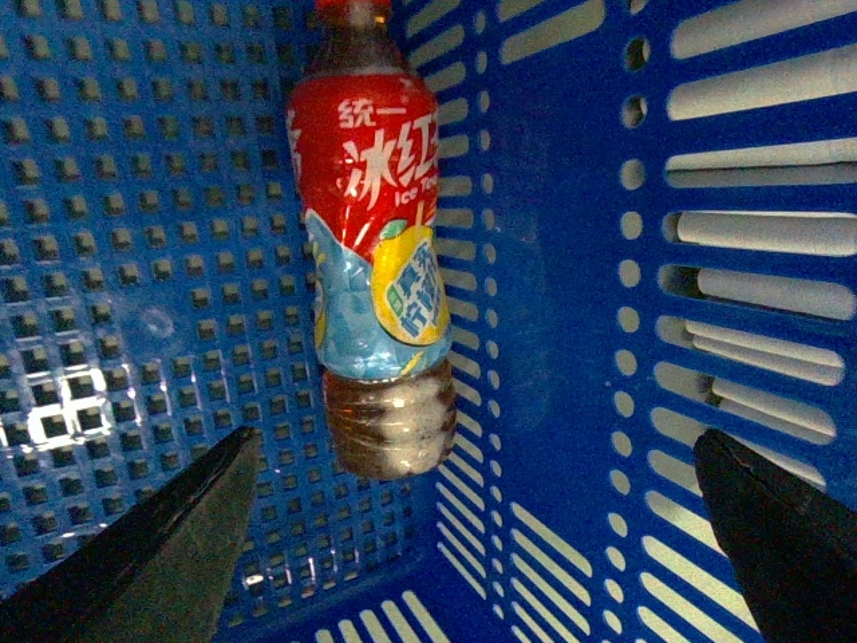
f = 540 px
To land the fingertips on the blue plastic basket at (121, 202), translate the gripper 14 cm left, 0 cm up and 14 cm forward.
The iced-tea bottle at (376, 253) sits 22 cm from the camera.
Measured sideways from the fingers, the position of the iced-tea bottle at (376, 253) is 3 cm left.
